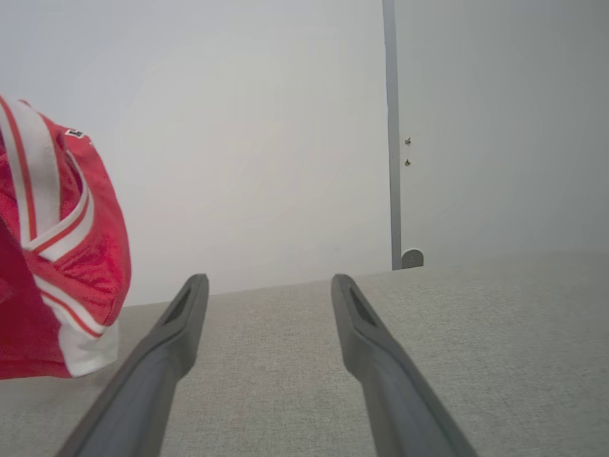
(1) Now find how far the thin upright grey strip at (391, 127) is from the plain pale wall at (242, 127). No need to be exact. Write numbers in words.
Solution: Ten inches
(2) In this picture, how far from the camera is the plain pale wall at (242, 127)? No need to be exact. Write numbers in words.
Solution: Twenty inches
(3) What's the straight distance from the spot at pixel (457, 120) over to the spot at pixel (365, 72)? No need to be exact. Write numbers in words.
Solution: Seven inches
